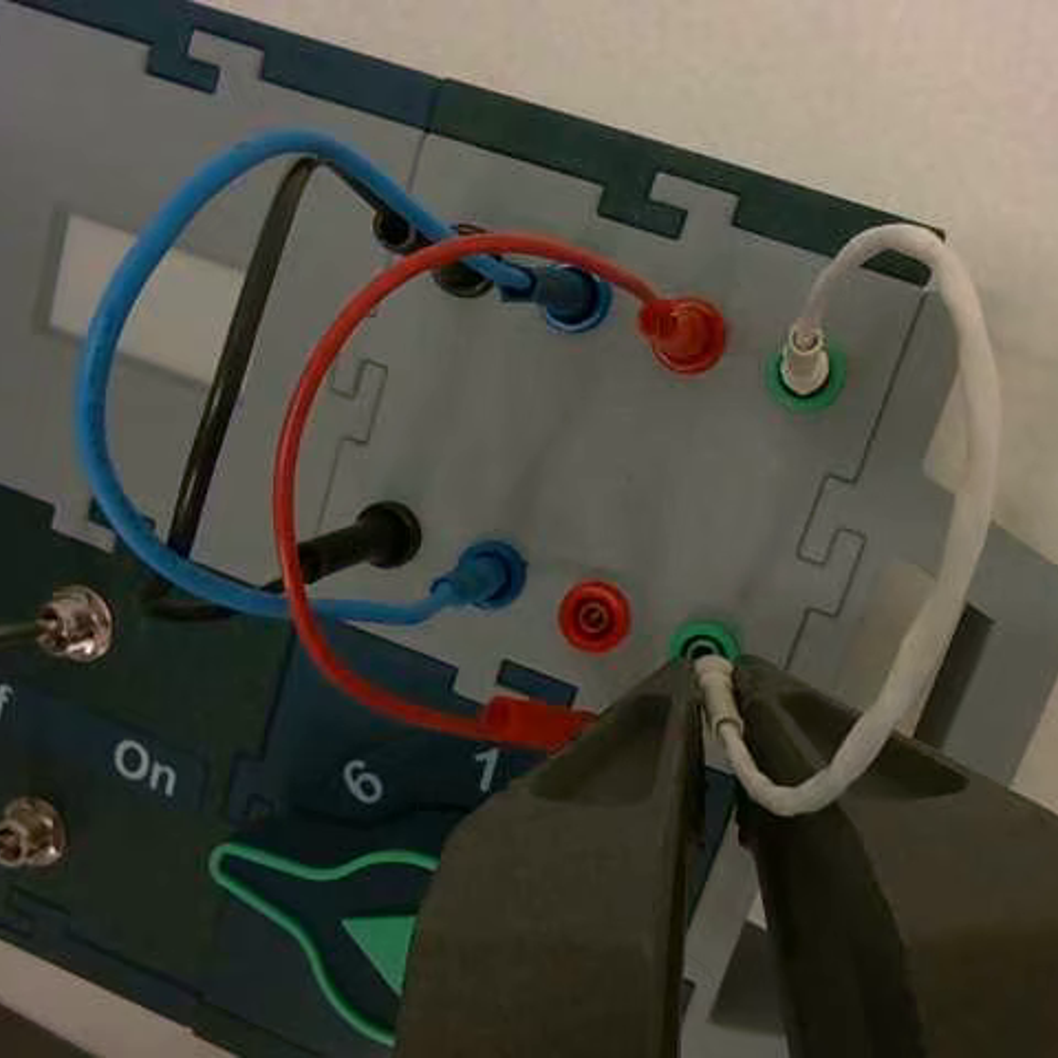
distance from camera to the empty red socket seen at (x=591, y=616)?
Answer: The empty red socket seen at (x=591, y=616) sits about 183 mm away.
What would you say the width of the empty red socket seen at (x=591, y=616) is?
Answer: 14 mm
